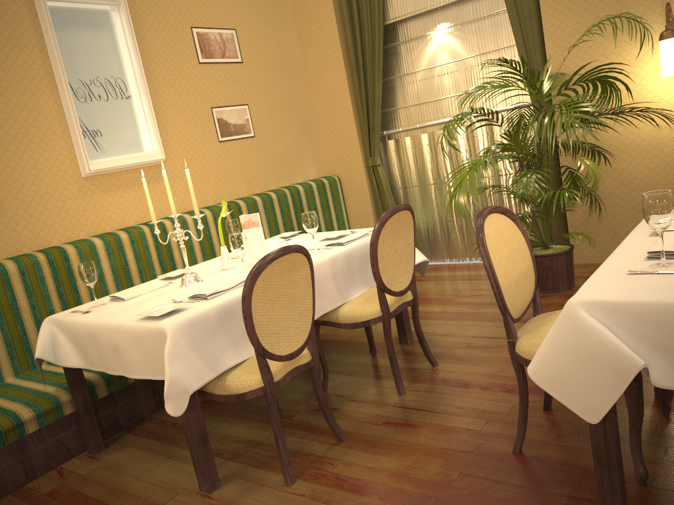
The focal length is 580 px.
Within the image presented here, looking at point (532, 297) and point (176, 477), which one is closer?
point (532, 297)

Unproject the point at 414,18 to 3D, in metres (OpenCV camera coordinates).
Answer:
(0.70, -2.12, 5.27)

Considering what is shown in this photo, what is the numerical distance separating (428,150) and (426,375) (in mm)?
2850

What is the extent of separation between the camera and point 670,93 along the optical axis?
4056mm

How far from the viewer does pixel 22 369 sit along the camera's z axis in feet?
11.3

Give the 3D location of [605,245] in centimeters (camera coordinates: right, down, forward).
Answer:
(211, -5, 457)

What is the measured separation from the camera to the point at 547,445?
90.6 inches

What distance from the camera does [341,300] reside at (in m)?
3.08

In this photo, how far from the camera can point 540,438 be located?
2.35m

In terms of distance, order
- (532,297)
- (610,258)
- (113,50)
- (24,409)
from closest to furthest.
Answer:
(610,258) → (532,297) → (24,409) → (113,50)

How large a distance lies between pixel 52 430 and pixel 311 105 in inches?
157

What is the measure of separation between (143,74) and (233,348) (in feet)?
8.84

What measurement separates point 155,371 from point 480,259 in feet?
12.2

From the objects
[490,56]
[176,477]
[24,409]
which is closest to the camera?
[176,477]

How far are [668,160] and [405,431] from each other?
2959 millimetres

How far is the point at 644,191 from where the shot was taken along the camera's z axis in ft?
14.2

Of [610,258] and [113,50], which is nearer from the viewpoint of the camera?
[610,258]

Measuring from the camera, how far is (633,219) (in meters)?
4.41

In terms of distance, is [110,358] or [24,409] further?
[24,409]

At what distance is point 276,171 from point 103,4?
1.98 metres

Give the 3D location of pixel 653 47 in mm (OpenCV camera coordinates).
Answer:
(2097, -1364, 3871)

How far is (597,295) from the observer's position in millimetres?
1631

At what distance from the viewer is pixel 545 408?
256cm
